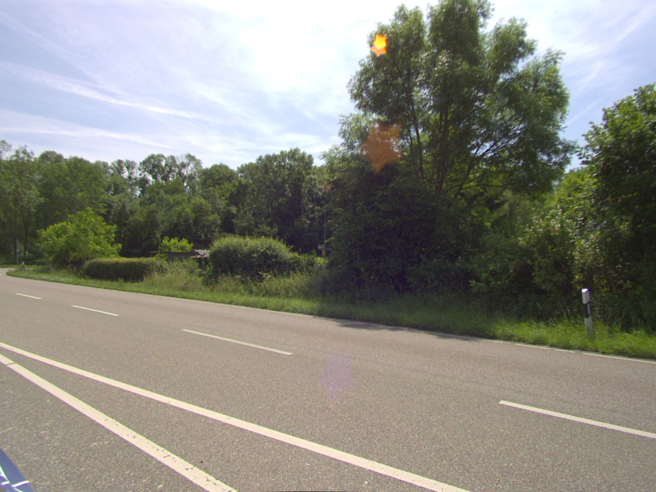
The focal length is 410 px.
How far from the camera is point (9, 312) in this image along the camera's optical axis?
10572mm

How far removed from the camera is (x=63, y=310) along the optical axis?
35.4 ft

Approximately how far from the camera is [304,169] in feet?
229

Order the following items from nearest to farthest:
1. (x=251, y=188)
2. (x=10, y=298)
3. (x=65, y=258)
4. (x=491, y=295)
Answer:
(x=491, y=295) < (x=10, y=298) < (x=65, y=258) < (x=251, y=188)

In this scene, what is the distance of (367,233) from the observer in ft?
43.8

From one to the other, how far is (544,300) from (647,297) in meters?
1.86

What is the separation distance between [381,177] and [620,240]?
20.7 ft

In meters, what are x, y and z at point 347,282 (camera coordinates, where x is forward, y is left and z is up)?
(13.32, -0.64, -1.15)

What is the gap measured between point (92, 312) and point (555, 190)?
13.8 meters

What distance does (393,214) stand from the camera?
13.6 m

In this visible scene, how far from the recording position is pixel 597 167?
981cm

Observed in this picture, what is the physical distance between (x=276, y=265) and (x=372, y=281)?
16.2 ft

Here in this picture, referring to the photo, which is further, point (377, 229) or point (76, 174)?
point (76, 174)

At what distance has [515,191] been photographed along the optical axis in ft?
43.0

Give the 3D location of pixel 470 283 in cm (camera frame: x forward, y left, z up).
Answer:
(1183, -404, -105)

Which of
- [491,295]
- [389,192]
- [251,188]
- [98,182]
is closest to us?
[491,295]

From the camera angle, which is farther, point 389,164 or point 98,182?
point 98,182

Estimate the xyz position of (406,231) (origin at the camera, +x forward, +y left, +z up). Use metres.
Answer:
(13.45, -2.57, 0.47)

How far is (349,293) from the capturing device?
1270 cm

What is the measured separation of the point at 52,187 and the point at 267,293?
188 feet

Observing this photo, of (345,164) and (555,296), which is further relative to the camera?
(345,164)

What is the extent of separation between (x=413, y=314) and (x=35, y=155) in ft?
202

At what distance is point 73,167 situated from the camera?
56.3m
